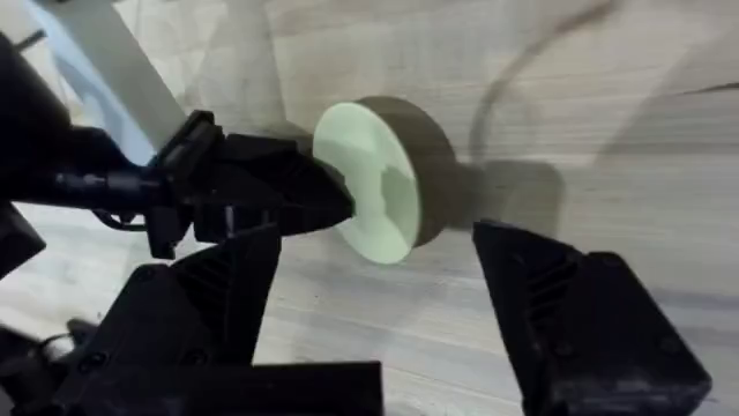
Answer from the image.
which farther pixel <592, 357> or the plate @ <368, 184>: The plate @ <368, 184>
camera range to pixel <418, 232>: 259 mm
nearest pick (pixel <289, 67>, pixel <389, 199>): Pixel <389, 199>
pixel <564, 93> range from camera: 240 mm
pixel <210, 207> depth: 253 mm
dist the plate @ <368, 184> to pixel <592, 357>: 193 mm
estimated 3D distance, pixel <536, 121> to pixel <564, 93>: 21 mm
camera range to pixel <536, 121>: 251 mm
